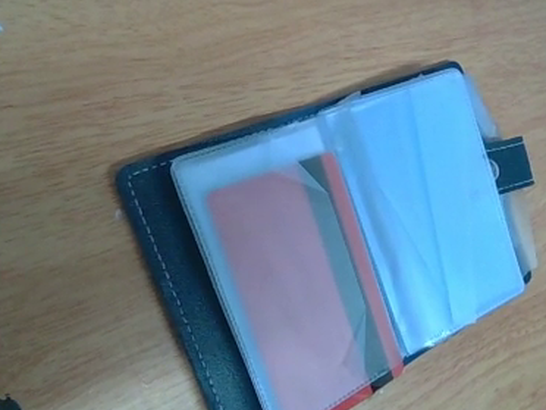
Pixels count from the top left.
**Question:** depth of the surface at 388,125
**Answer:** around 21.2cm

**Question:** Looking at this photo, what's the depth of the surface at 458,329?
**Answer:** around 21.4cm

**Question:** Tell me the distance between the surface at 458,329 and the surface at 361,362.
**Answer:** around 4.3cm

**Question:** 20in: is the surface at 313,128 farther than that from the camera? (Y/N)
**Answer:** N

